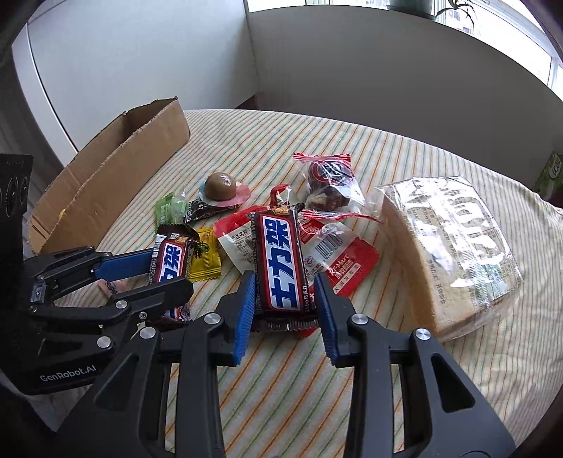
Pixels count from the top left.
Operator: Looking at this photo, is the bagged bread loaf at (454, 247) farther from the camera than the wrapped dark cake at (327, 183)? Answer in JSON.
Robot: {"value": false}
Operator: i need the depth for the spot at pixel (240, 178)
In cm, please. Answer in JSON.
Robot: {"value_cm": 20.3}
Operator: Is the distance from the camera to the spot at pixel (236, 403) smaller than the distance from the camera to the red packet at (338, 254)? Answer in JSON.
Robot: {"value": true}
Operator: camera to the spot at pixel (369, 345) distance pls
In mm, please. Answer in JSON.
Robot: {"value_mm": 61}
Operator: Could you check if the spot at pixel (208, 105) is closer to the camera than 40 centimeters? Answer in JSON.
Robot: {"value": false}
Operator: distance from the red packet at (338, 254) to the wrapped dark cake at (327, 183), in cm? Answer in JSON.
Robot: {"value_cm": 4.9}
